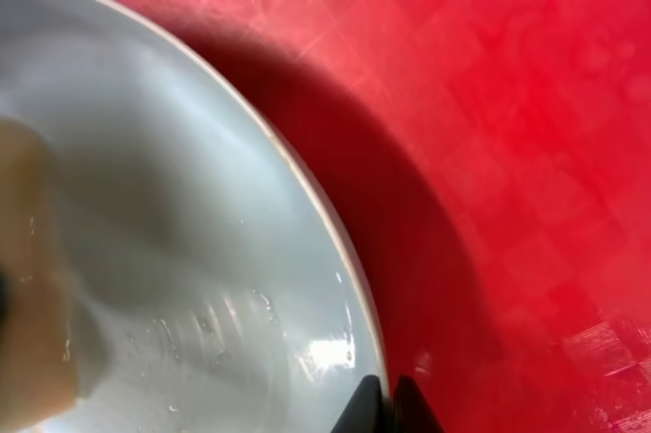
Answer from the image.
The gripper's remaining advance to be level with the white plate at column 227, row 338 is 2 centimeters.
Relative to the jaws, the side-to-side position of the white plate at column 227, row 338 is 4 centimeters left.
